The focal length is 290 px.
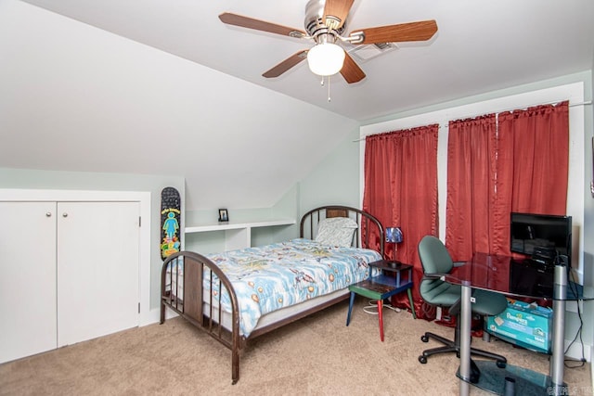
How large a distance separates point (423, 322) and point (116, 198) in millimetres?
3533

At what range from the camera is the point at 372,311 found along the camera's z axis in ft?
11.5

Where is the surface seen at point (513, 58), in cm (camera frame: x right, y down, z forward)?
(178, -115, 240)

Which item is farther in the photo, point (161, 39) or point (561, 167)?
point (561, 167)

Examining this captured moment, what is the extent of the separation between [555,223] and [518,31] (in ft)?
5.07

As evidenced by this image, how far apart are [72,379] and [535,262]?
3.87 meters

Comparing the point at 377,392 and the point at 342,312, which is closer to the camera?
the point at 377,392

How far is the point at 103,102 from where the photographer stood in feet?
7.86

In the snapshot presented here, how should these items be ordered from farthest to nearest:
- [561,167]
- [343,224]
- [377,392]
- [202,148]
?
[343,224]
[202,148]
[561,167]
[377,392]

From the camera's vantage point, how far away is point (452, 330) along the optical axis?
9.96 ft

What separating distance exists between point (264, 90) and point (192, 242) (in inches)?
99.6

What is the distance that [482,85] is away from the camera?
2.95m

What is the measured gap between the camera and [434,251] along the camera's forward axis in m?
2.67

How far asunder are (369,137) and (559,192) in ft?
6.84

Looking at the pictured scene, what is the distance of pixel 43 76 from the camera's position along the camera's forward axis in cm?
205

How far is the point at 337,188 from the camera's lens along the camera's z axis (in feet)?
14.8

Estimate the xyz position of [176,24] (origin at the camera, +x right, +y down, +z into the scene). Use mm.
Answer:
(-801, -1156, 1940)

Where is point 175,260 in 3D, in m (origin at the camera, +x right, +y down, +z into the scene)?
(-1.29, 0.66, 3.10)

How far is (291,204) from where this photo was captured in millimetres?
5133

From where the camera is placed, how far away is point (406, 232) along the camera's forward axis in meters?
3.61

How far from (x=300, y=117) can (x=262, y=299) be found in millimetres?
2313

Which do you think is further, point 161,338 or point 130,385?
point 161,338

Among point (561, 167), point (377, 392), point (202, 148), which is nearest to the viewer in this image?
point (377, 392)
